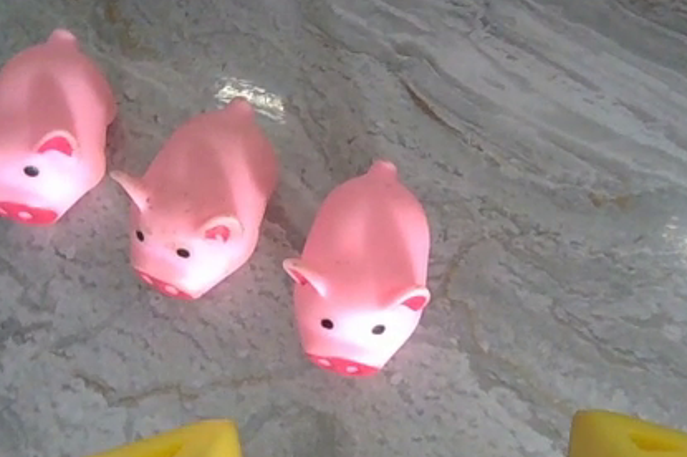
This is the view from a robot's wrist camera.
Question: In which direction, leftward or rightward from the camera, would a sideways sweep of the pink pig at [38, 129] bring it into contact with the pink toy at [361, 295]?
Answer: rightward

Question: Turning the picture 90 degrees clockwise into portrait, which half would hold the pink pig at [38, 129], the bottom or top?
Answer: top

